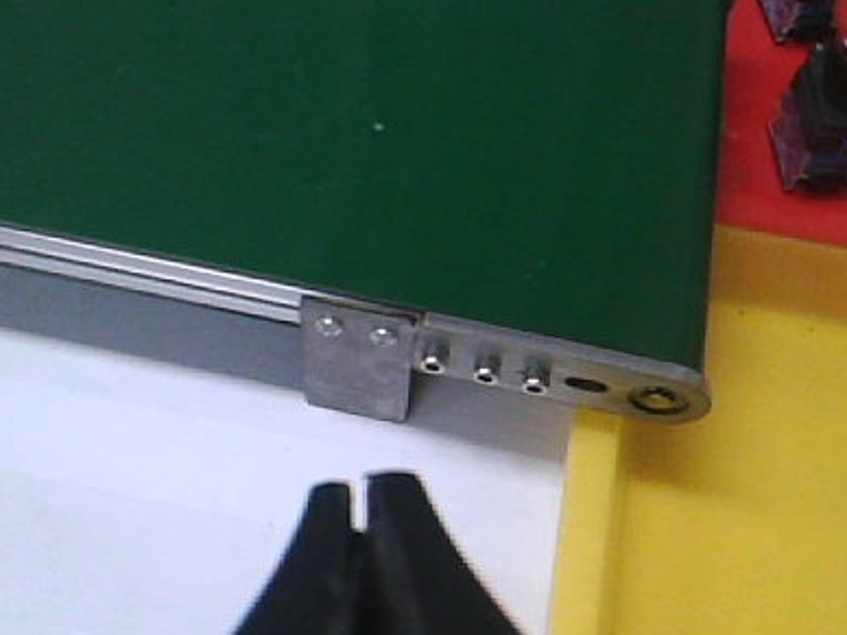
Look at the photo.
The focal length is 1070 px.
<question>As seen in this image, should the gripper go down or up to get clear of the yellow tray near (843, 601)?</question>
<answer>up</answer>
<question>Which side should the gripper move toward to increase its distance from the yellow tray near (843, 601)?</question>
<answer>left</answer>
